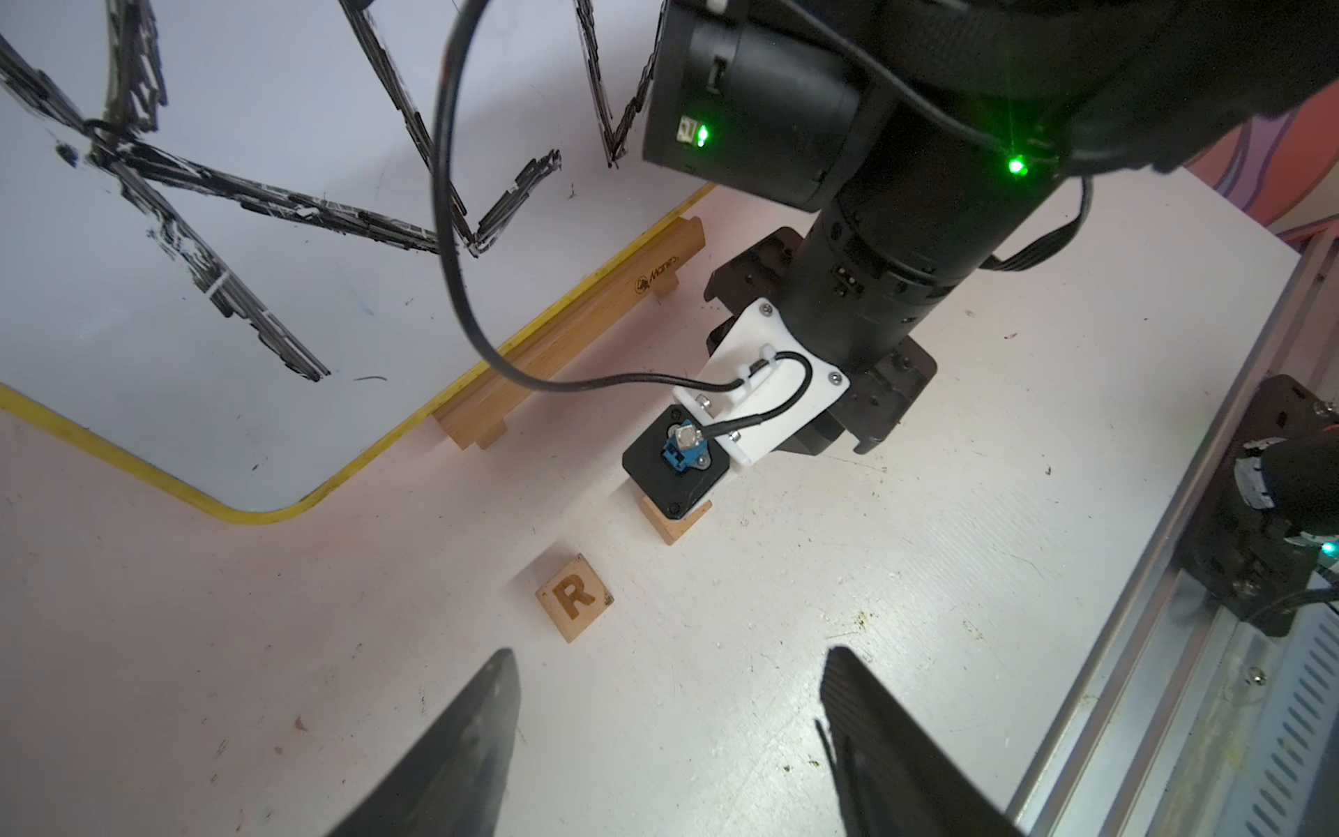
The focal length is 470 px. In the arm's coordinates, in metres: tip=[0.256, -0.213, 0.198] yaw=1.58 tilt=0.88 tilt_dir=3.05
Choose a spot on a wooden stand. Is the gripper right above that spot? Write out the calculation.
Wooden stand: pixel (471, 416)
Spot straight below the gripper: (631, 643)
Gap right in the picture ~ -0.089 m
Gap up in the picture ~ 0.104 m
Picture right, in the arm's axes = (cos(yaw), sin(yaw)) = (cos(1.58), sin(1.58)) = (-0.009, 1.000)
Picture up, in the arm's axes = (-sin(yaw), cos(yaw)) = (-1.000, -0.009)
Move = gap right * picture right + gap up * picture up = -0.089 * (-0.009, 1.000) + 0.104 * (-1.000, -0.009) = (-0.103, -0.090) m
Goal = tip + move = (0.256, -0.213) + (-0.103, -0.090) = (0.153, -0.303) m
Distance to move = sqrt((-0.103)**2 + (-0.090)**2) = 0.137 m
Lined up (within 0.02 m)? 0.137 >= 0.02, so no
